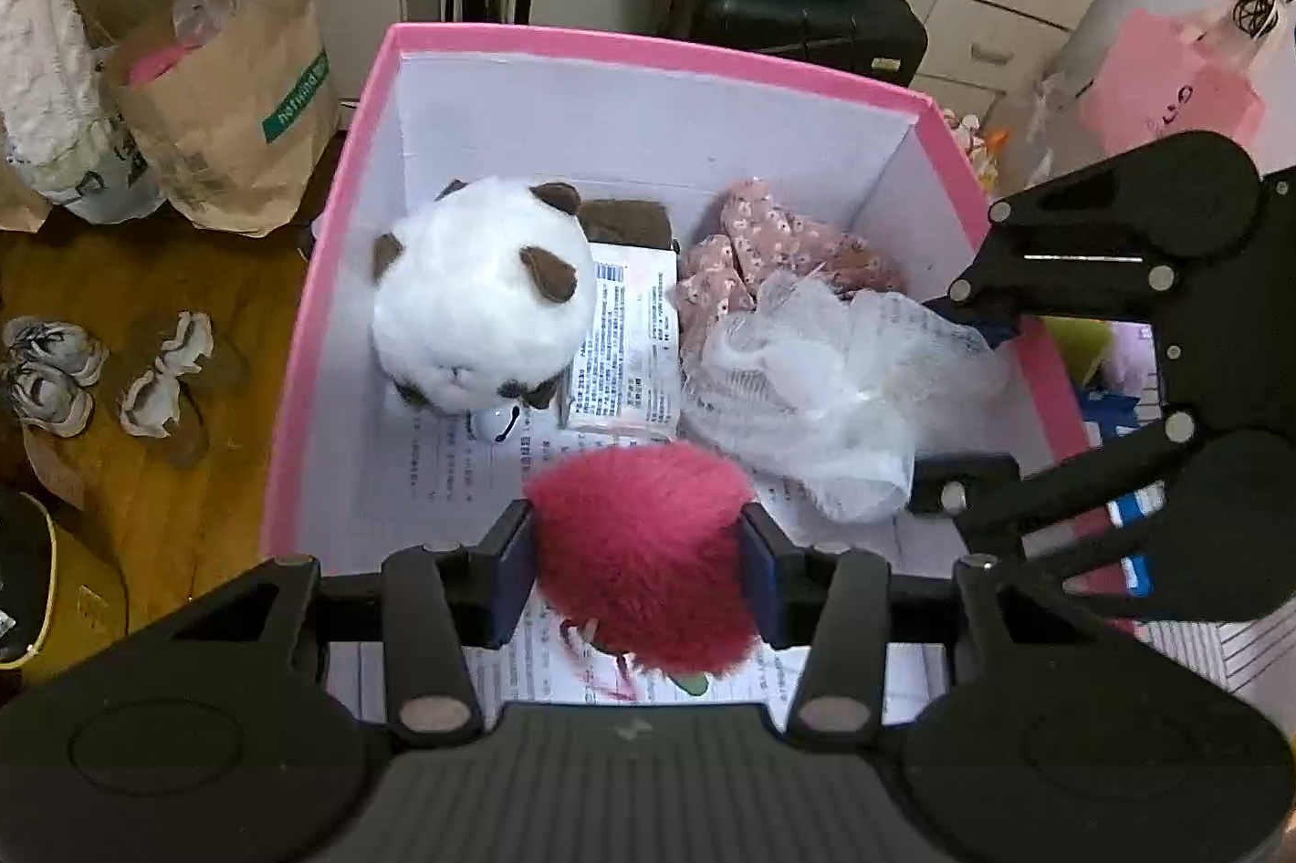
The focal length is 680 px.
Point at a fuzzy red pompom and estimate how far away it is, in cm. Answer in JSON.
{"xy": [634, 526], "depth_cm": 14.3}
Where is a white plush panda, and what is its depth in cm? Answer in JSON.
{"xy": [483, 279], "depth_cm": 18.9}
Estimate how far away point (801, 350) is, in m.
0.172
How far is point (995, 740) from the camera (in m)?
0.048
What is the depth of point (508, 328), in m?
0.191
